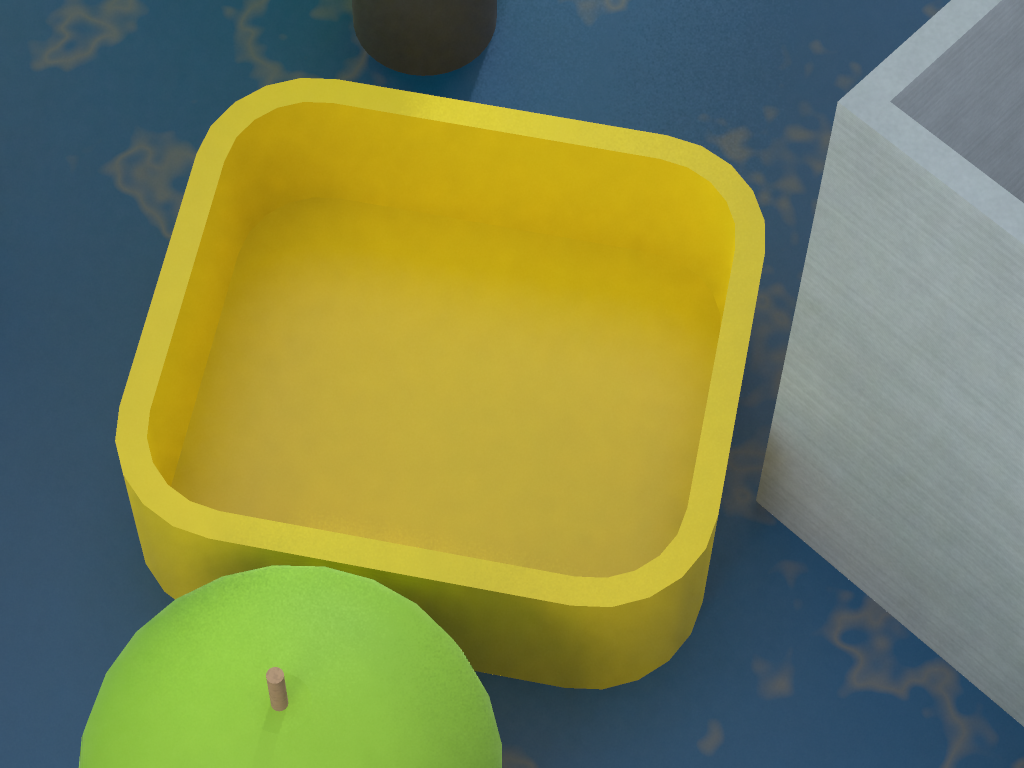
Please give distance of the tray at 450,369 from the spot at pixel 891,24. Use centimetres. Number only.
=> 11.4
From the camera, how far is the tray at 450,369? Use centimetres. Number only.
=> 47.4
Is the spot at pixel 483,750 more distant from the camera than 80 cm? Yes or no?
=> no
